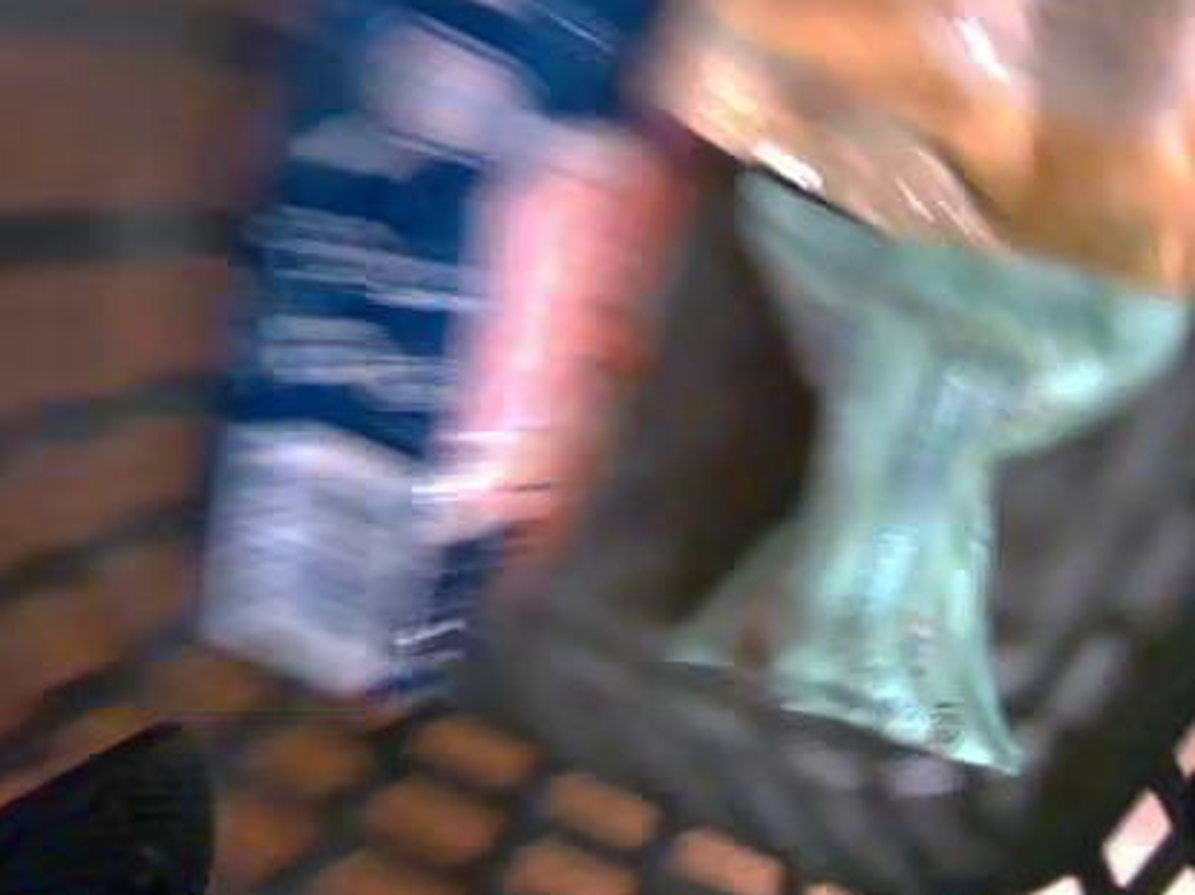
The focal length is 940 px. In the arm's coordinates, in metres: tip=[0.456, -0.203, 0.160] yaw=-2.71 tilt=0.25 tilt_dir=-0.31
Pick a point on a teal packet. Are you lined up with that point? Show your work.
Teal packet: at (922, 502)
Going straight down, the gripper lands at: (818, 486)
Gap right in the picture ≈ 0.020 m
Gap up in the picture ≈ -0.002 m
Picture right, in the arm's axes = (cos(yaw), sin(yaw)) = (cos(-2.71), sin(-2.71)) = (-0.908, -0.418)
Picture up, in the arm's axes = (-sin(yaw), cos(yaw)) = (0.418, -0.908)
Move = gap right × picture right + gap up × picture up = 0.020 × (-0.908, -0.418) + (-0.002) × (0.418, -0.908) = (-0.019, -0.007) m
New position = tip + move = (0.456, -0.203) + (-0.019, -0.007) = (0.437, -0.210) m
Length of the move = √((-0.019)² + (-0.007)²) = 0.02025 m
Lined up (within 0.02 m)? 0.02025 ≥ 0.02, so no
